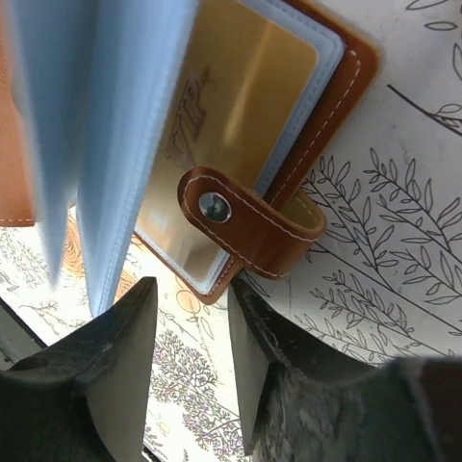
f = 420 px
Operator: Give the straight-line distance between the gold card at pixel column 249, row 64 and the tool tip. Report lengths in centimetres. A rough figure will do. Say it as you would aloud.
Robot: eight centimetres
